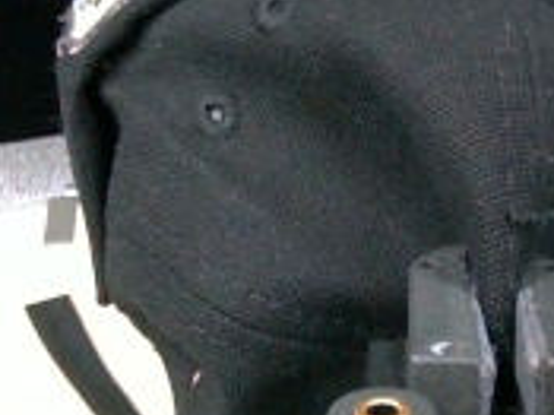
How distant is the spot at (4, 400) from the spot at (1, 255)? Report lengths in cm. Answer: 11.6 centimeters
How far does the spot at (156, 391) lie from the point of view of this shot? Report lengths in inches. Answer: 16.7 inches
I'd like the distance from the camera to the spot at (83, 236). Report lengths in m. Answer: 0.537 meters
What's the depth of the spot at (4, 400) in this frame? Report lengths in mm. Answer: 456 millimeters
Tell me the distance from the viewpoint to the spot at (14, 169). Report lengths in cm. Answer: 140.3 centimeters
